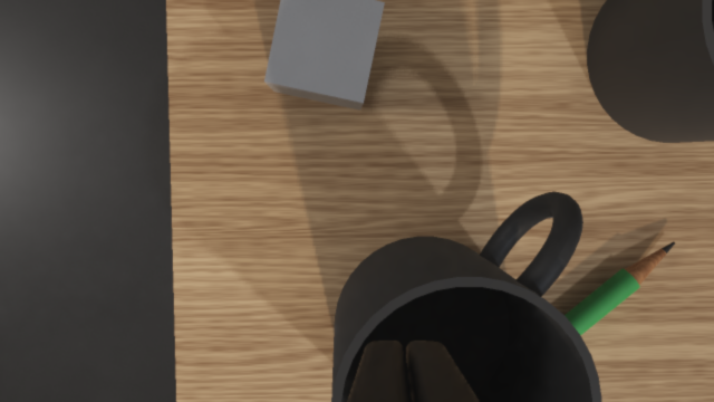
measured distance the mug located at column 473, row 318 to the spot at pixel column 604, row 108: 0.113 meters
excess range of the mug located at column 473, row 318 relative to the block located at column 324, row 49: 0.045 meters
estimated depth of the spot at pixel column 393, row 114: 0.297 meters
the marker located at column 614, row 292 distance from viewpoint: 0.294 meters
the spot at pixel column 257, row 103 depth: 0.295 meters
the spot at pixel column 186, row 153 camera depth: 0.296 meters
Distance (the marker located at column 614, row 292, the block located at column 324, row 49): 0.168 meters
the spot at pixel column 604, row 108 distance from viewpoint: 0.298 meters
